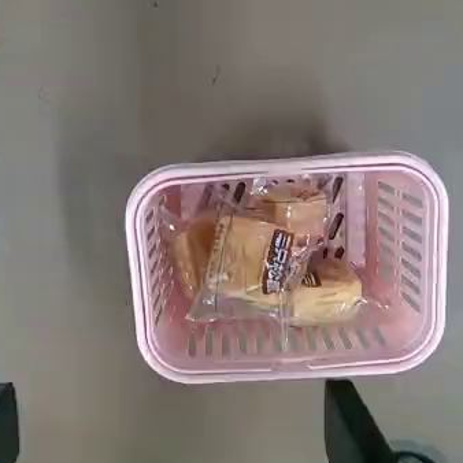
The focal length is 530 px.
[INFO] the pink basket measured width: 19.0 centimetres
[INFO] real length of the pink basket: 26.6 centimetres
